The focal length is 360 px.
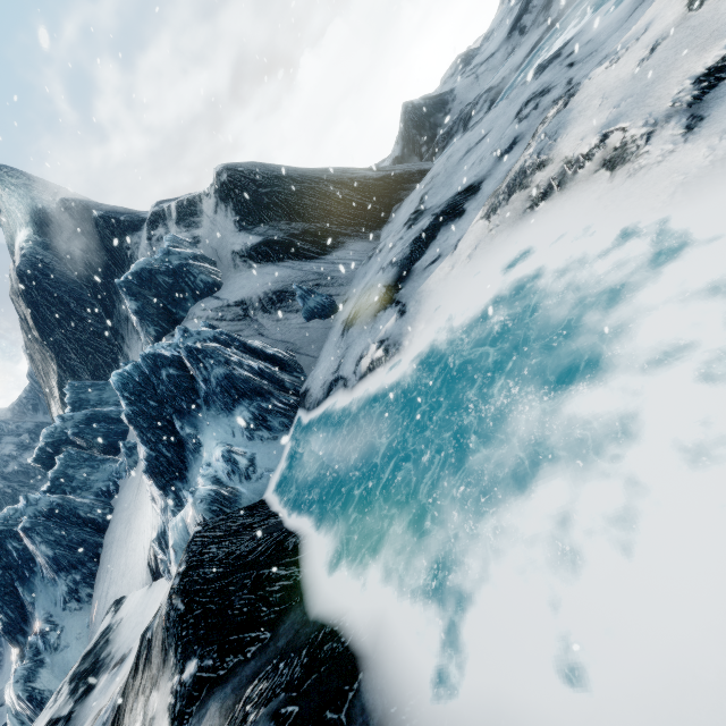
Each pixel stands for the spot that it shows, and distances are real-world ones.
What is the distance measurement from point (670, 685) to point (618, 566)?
67 cm

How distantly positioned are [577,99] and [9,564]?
98.2 feet

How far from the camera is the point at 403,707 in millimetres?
3029

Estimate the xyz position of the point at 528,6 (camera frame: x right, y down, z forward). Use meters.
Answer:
(11.35, -24.52, 24.95)

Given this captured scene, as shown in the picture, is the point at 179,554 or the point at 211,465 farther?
the point at 211,465

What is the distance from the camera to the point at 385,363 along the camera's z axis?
8.20 metres

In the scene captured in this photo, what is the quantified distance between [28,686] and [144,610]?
8.47 metres

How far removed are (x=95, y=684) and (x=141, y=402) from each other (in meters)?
8.62

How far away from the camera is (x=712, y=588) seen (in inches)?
85.4

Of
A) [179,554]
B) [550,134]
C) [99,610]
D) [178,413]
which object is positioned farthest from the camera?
[99,610]

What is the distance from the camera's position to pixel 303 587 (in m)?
5.28

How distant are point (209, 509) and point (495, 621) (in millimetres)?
8238

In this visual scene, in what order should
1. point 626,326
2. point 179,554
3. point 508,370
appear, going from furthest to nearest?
1. point 179,554
2. point 508,370
3. point 626,326

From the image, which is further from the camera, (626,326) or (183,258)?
(183,258)

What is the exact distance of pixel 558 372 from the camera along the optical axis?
4219 millimetres

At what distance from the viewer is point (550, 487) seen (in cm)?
343

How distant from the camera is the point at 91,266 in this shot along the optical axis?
3331cm

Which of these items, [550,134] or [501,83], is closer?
[550,134]

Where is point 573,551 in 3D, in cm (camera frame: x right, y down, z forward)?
(169, 152, 292)

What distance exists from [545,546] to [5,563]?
27190mm

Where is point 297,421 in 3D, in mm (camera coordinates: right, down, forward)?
(-2159, 1934, 12016)

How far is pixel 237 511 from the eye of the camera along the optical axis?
8688 mm

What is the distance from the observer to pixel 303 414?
11.6m
